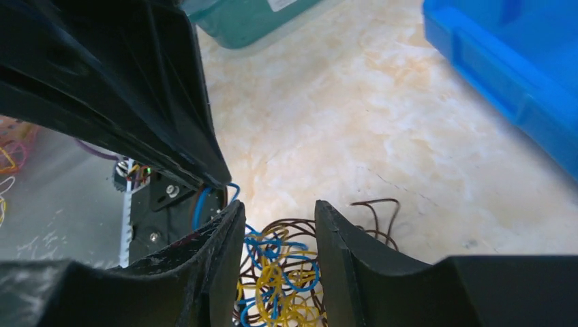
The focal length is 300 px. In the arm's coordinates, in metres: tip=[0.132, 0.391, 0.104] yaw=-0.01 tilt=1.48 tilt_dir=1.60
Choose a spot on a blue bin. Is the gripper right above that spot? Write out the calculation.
Blue bin: pixel (488, 51)
Spot straight below the gripper: (333, 256)
Offset right in the picture ≈ 0.128 m
Offset up in the picture ≈ 0.096 m
Picture right, in the arm's axes = (cos(yaw), sin(yaw)) = (cos(-0.01), sin(-0.01)) = (1.000, -0.010)
Picture up, in the arm's axes = (-sin(yaw), cos(yaw)) = (0.010, 1.000)
Move = offset right × picture right + offset up × picture up = 0.128 × (1.000, -0.010) + 0.096 × (0.010, 1.000) = (0.129, 0.095) m
Goal = tip + move = (0.132, 0.391) + (0.129, 0.095) = (0.261, 0.486) m
Length of the move = √(0.129² + 0.095²) = 0.160 m
Lined up (within 0.02 m)? 0.160 ≥ 0.02, so no
